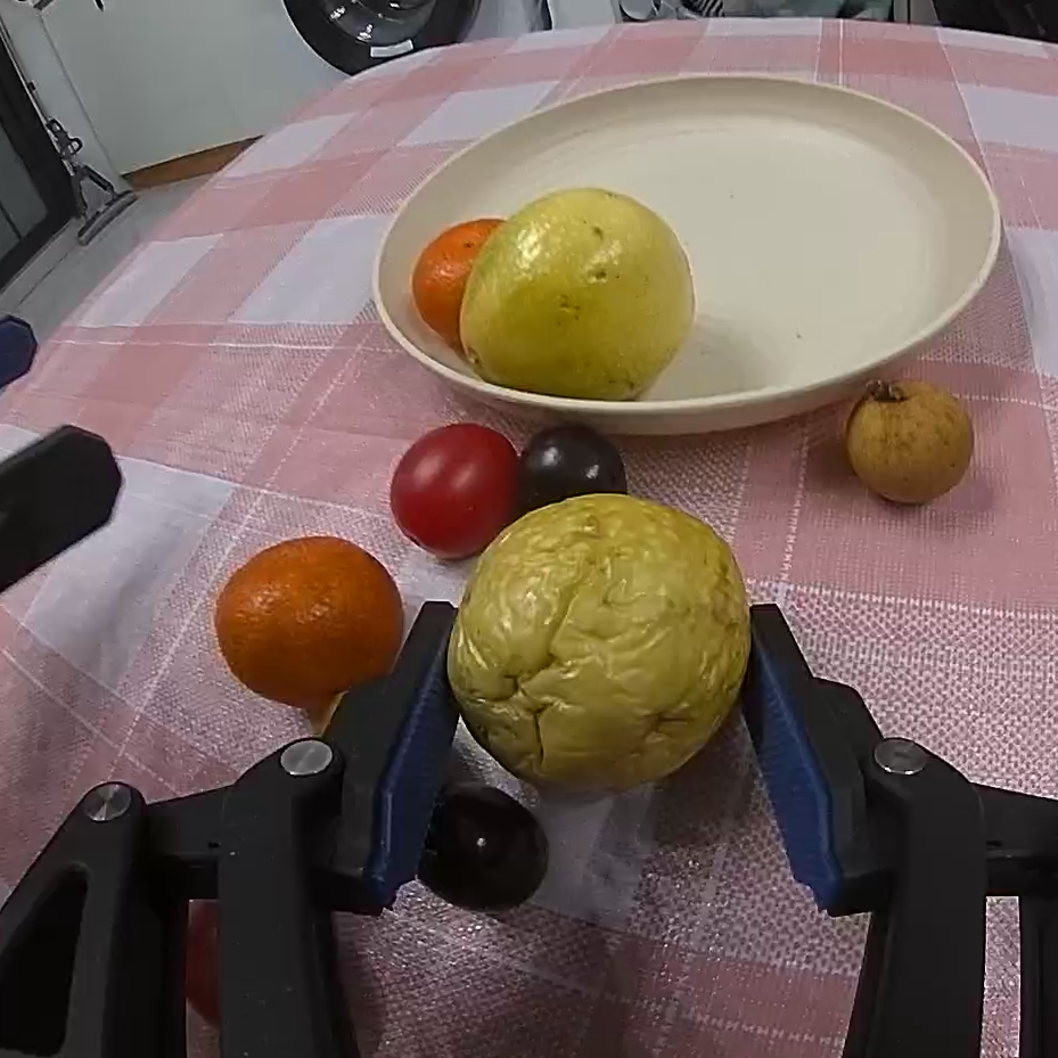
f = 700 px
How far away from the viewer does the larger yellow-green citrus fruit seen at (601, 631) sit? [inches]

3.6 inches.

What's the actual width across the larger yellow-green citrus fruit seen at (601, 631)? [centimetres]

4.4 centimetres.

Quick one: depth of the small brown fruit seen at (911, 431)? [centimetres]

13.3 centimetres.

